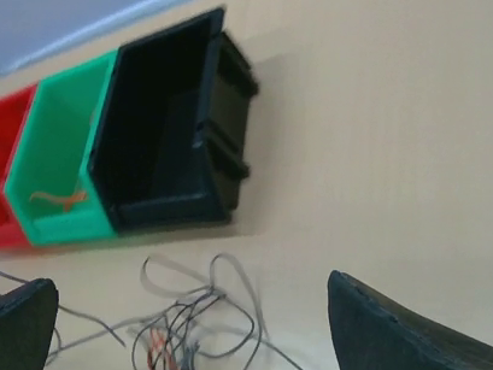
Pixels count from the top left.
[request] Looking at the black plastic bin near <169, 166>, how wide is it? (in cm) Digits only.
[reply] 12.8
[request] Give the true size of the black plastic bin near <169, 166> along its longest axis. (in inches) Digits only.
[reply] 7.2
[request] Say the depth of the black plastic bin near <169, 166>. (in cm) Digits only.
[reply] 46.8
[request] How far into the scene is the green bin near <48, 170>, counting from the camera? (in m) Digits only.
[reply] 0.515
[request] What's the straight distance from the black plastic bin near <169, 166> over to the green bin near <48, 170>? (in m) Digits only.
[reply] 0.142
